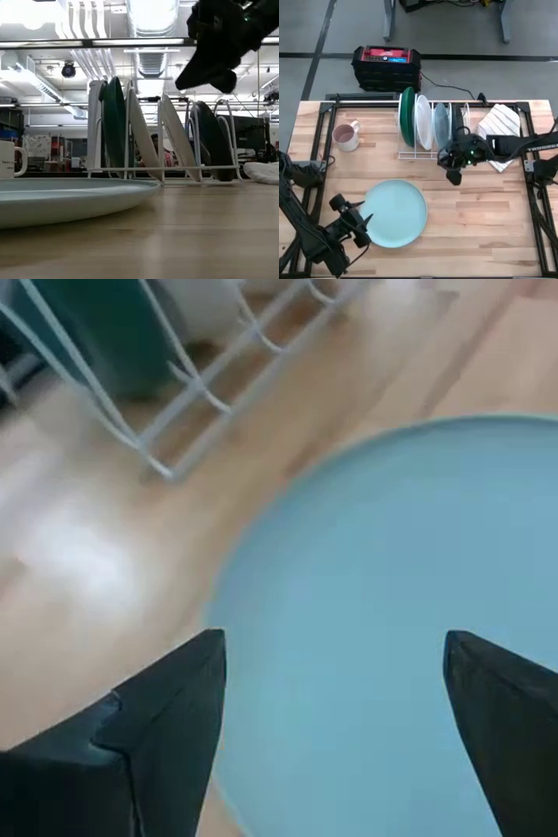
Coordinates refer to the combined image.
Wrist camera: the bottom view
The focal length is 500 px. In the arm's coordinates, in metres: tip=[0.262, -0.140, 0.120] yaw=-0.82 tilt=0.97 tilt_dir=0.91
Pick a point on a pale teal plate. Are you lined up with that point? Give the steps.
Pale teal plate: pixel (488, 574)
Where the gripper would land if lowered straight down: (389, 779)
Offset right in the image ≈ 0.061 m
Offset up in the image ≈ 0.096 m
Image right, in the arm's axes = (cos(yaw), sin(yaw)) = (cos(-0.82), sin(-0.82)) = (0.682, -0.731)
Image up, in the arm's axes = (-sin(yaw), cos(yaw)) = (0.731, 0.682)
Move = offset right × image right + offset up × image up = 0.061 × (0.682, -0.731) + 0.096 × (0.731, 0.682) = (0.112, 0.021) m
New position = tip + move = (0.262, -0.140) + (0.112, 0.021) = (0.374, -0.119) m
Length of the move = √(0.112² + 0.021²) = 0.114 m
Lined up (within 0.02 m)? 0.114 ≥ 0.02, so no
